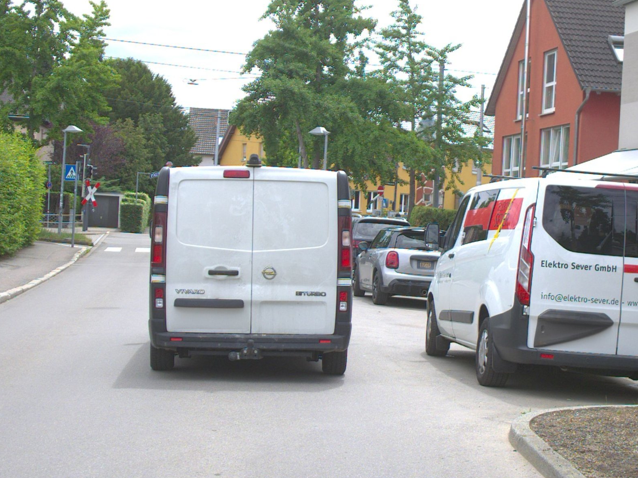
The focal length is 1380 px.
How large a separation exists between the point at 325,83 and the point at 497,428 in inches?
1770

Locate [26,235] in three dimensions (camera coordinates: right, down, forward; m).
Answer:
(-7.81, -0.08, 36.80)

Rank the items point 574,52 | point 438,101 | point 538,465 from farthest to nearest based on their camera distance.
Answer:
point 438,101
point 574,52
point 538,465

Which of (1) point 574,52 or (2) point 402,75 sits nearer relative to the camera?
(1) point 574,52

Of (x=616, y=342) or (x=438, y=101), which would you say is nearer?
(x=616, y=342)

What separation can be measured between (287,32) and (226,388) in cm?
3465

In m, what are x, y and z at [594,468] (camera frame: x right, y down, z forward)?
(1.57, 1.31, 7.94)

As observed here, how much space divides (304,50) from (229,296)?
34.7 meters

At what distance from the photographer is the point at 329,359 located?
12.6m

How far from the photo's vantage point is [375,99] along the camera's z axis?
52.9 meters

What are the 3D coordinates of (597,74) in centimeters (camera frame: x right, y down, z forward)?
(861, -506, 4284)

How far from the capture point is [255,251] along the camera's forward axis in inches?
471

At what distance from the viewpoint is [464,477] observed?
802 cm

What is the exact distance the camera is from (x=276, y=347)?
1187 centimetres

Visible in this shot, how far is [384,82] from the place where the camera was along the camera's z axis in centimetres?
5328

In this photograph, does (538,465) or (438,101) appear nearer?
(538,465)

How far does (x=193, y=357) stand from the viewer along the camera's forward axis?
12608 millimetres

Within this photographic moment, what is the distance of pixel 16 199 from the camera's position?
115 ft

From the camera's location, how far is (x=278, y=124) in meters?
45.4

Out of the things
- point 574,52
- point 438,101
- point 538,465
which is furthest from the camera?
point 438,101

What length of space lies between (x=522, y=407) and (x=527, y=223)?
1.79 metres

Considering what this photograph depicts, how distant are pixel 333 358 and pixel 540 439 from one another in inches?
149

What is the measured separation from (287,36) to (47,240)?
10243 millimetres
